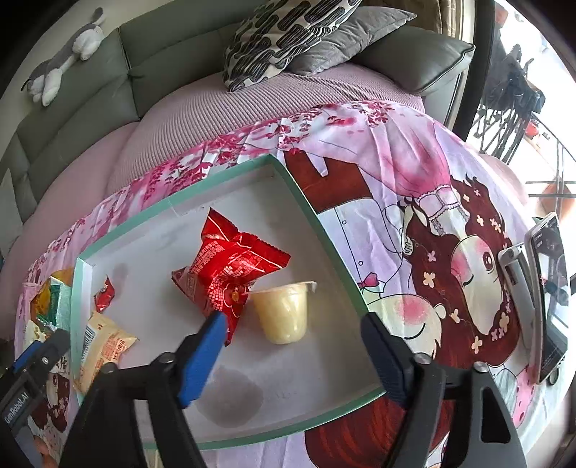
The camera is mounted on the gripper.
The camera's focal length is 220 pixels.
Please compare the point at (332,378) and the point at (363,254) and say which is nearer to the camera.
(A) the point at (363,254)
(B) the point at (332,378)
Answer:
B
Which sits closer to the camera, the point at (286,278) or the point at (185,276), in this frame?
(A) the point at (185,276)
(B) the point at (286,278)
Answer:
A
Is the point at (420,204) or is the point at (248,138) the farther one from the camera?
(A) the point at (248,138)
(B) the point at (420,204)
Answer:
A
